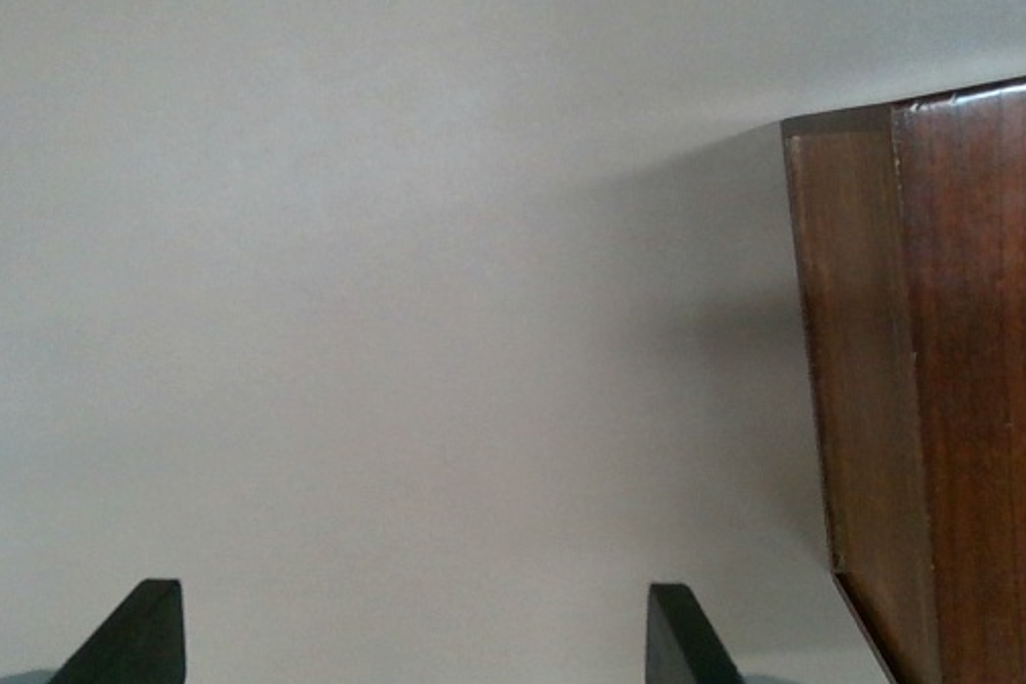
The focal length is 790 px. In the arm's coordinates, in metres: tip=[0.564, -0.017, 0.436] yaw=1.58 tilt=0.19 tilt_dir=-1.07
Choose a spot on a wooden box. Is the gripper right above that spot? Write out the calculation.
Wooden box: at (953, 210)
Spot straight below the gripper: (551, 303)
Error right in the image ~ 0.188 m
Error up in the image ~ 0.075 m
Image right, in the arm's axes = (cos(yaw), sin(yaw)) = (cos(1.58), sin(1.58)) = (-0.009, 1.000)
Image up, in the arm's axes = (-sin(yaw), cos(yaw)) = (-1.000, -0.009)
Move = error right * image right + error up * image up = 0.188 * (-0.009, 1.000) + 0.075 * (-1.000, -0.009) = (-0.077, 0.187) m
New position = tip + move = (0.564, -0.017) + (-0.077, 0.187) = (0.487, 0.170) m
Length of the move = sqrt((-0.077)**2 + 0.187**2) = 0.202 m
Lined up (within 0.02 m)? 0.202 >= 0.02, so no
